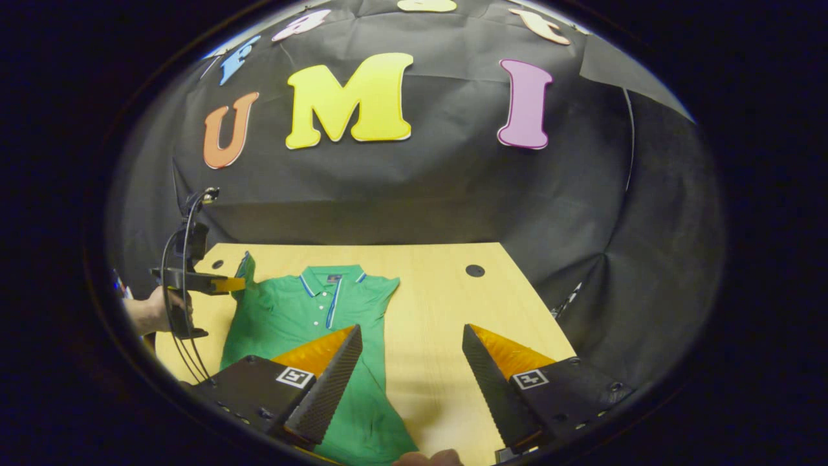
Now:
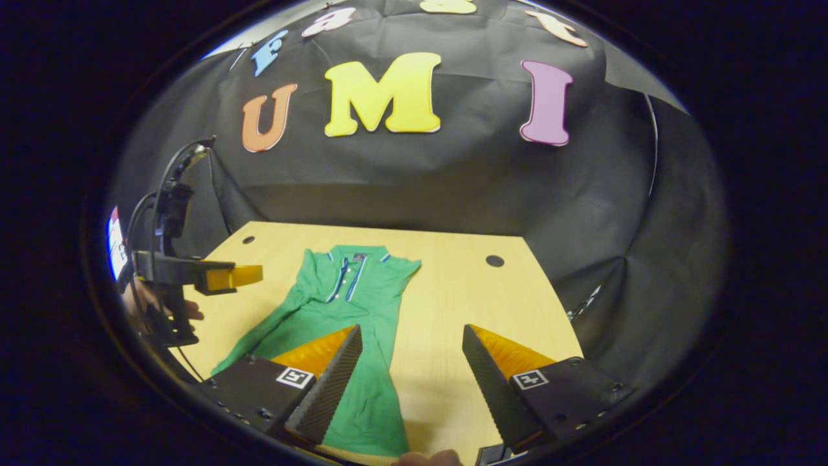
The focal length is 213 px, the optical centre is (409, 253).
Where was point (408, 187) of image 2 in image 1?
[378, 200]
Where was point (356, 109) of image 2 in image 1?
[319, 118]
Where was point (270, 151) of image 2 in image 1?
[231, 167]
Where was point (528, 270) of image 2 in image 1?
[510, 276]
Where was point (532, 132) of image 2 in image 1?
[510, 136]
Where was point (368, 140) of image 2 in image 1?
[333, 151]
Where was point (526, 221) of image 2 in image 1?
[503, 226]
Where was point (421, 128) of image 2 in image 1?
[390, 136]
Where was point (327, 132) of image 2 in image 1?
[288, 144]
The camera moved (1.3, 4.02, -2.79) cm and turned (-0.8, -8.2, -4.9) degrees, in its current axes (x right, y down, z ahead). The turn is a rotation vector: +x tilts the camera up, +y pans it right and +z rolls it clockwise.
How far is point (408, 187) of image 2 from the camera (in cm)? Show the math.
Match in image 1: (378, 200)
Lens distortion: too large to triangulate
Depth by eye ≈ 56.5 cm
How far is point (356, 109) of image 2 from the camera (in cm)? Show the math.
Match in image 1: (319, 118)
Lens distortion: too large to triangulate
Depth by eye ≈ 44.5 cm
